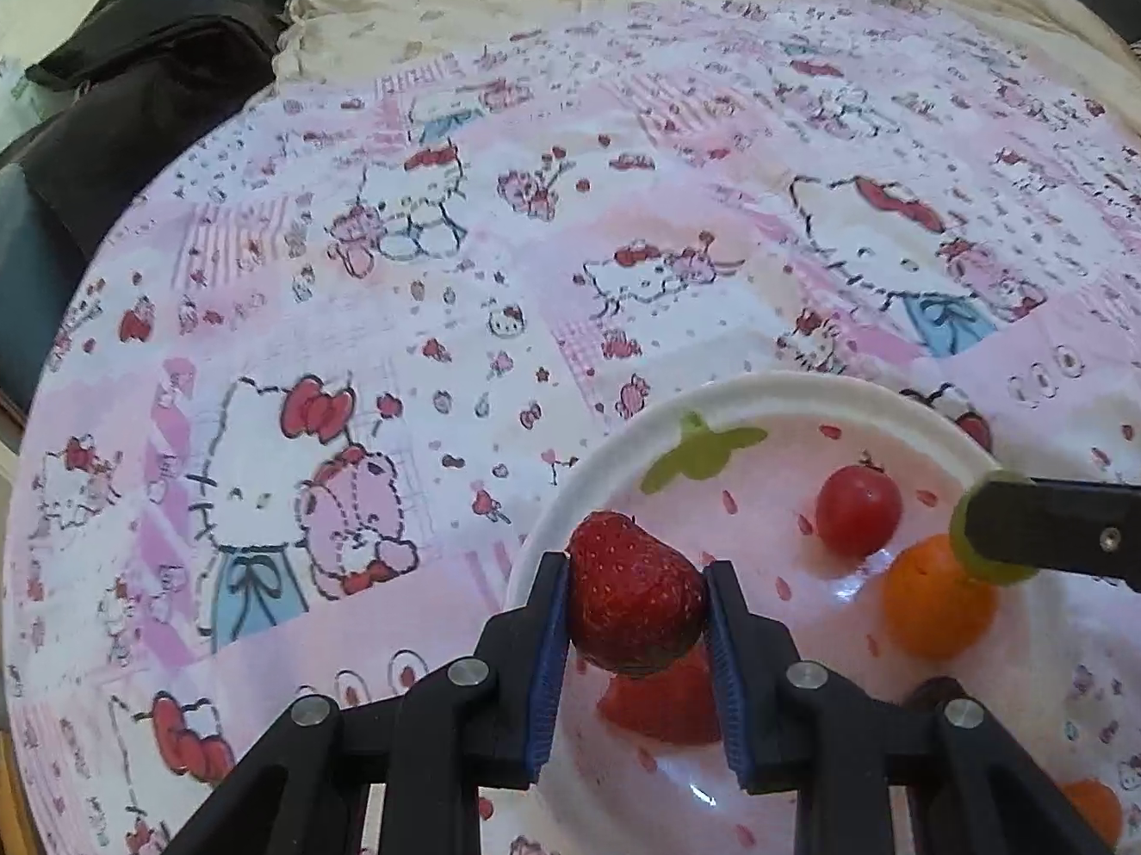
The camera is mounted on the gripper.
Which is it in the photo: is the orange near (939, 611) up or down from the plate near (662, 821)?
up

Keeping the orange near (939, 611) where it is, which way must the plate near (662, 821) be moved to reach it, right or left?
right

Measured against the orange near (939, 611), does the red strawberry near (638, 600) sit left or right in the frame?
left

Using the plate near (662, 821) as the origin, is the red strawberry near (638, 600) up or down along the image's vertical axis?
up

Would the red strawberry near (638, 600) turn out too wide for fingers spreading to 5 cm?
no

